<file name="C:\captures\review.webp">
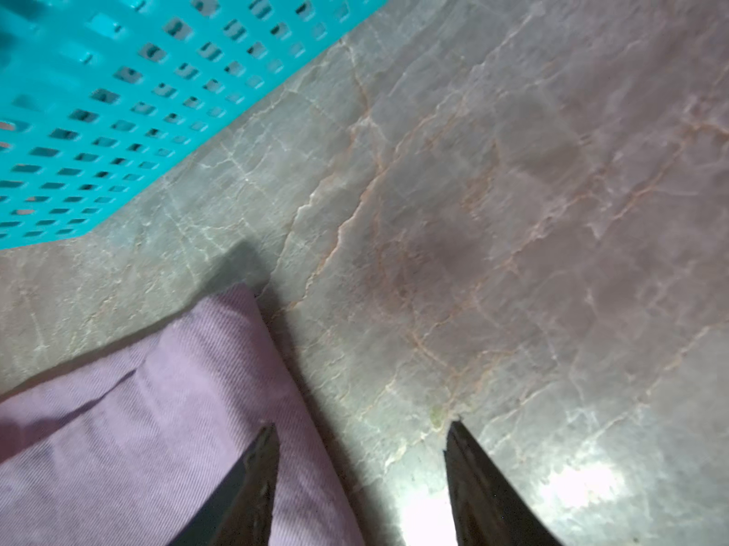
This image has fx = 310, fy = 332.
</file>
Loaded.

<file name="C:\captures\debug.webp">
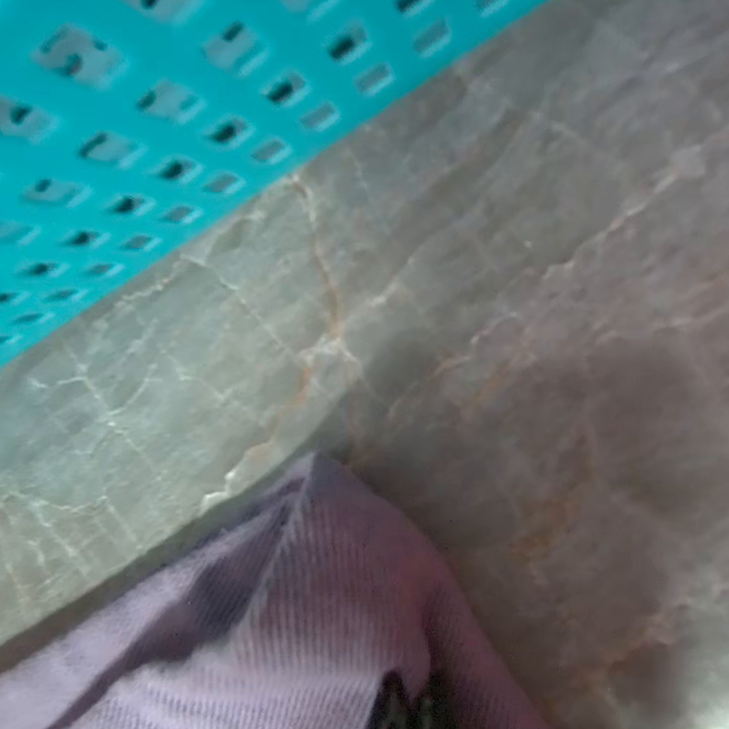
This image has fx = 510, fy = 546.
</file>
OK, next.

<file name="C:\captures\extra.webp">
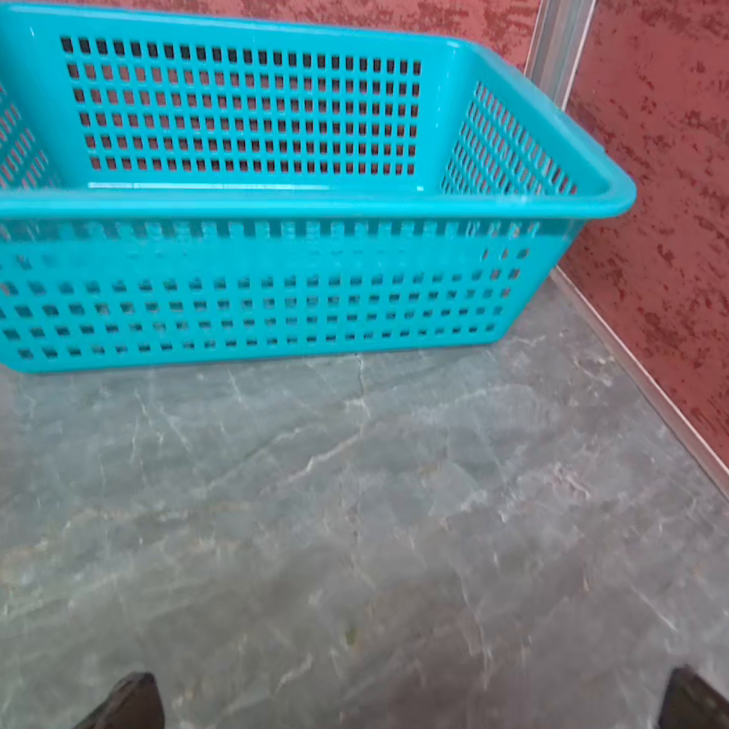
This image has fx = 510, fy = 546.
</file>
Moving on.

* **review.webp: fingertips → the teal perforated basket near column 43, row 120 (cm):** 13.2
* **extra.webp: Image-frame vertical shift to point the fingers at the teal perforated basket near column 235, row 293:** up
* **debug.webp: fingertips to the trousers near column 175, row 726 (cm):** 6.7
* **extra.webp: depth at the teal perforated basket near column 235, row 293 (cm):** 23.8
